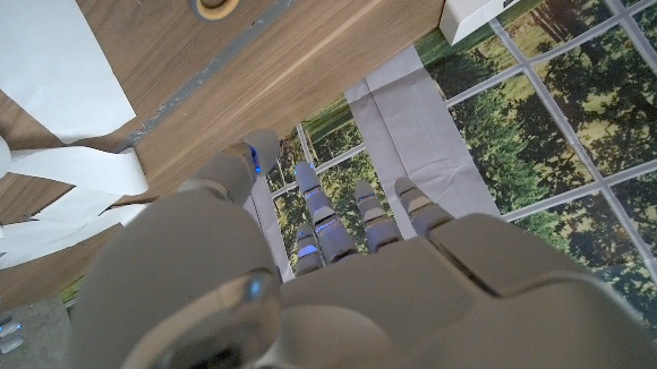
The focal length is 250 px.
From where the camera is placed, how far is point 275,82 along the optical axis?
380mm

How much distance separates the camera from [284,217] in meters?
0.537

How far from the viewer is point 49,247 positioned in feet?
1.425

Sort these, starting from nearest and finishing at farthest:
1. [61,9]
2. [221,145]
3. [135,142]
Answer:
[61,9]
[135,142]
[221,145]

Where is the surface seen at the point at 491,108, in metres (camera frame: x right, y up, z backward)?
(0.271, 0.117, -0.443)

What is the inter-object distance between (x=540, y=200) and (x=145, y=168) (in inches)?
24.67

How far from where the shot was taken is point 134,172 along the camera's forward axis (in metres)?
0.342

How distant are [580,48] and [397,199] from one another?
35.0cm

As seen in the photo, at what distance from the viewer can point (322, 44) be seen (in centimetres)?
36.1

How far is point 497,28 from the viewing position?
1.524 ft

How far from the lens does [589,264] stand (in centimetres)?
37.8

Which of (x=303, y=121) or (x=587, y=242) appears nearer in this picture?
(x=587, y=242)

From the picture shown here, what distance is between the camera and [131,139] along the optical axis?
0.326 metres

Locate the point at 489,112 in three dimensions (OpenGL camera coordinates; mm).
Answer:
(269, 110, -443)

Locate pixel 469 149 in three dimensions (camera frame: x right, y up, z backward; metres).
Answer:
(0.237, 0.053, -0.444)

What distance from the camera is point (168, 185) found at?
0.497m

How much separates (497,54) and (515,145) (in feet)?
0.492

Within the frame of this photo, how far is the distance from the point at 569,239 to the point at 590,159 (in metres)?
0.113

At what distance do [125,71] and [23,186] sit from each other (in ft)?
0.738

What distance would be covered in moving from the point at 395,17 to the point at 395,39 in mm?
57

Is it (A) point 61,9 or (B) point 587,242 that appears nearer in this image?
(A) point 61,9

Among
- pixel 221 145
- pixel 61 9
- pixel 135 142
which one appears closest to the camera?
pixel 61 9

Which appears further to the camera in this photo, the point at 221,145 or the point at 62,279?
the point at 62,279
